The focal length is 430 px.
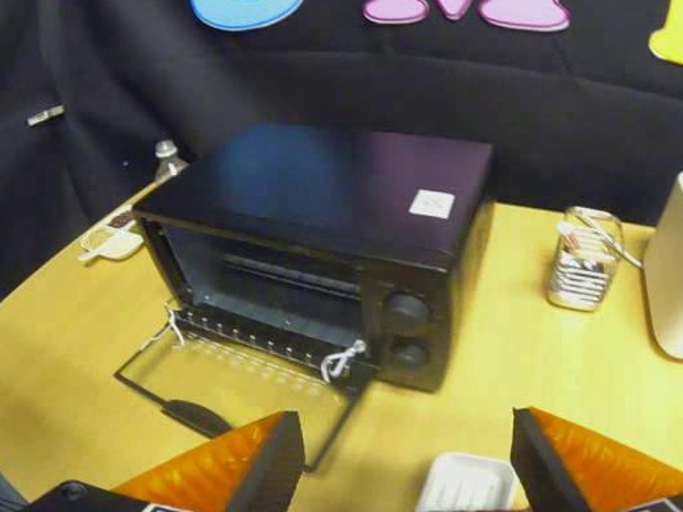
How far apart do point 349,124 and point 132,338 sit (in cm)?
61.1

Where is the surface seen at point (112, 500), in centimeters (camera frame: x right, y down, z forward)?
(-5.6, 6.4, 7.3)

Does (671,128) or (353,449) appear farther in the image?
(671,128)

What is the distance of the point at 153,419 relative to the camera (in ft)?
1.349

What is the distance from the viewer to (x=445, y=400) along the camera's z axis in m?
0.394

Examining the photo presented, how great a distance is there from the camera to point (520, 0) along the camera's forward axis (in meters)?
0.549

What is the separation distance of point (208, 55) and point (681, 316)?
1.020m

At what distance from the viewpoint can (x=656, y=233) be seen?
0.463 m

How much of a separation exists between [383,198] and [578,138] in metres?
0.533

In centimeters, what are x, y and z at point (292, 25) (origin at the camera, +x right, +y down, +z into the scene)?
(-11.3, -51.2, 73.0)

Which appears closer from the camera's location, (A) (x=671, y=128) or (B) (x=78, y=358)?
(B) (x=78, y=358)

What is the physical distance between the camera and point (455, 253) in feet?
0.999

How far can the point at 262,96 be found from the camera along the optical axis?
86.5 cm

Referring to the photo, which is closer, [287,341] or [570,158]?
[287,341]

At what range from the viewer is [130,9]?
0.790 meters

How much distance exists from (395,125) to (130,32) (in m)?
0.722

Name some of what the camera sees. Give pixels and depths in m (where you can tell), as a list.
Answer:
- round wooden table (500, 373): 0.410 m
- black toaster oven (327, 249): 0.318 m
- small white ridged tray (466, 483): 0.291 m
- small metal wire holder (583, 259)

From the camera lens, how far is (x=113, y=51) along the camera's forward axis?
2.918ft
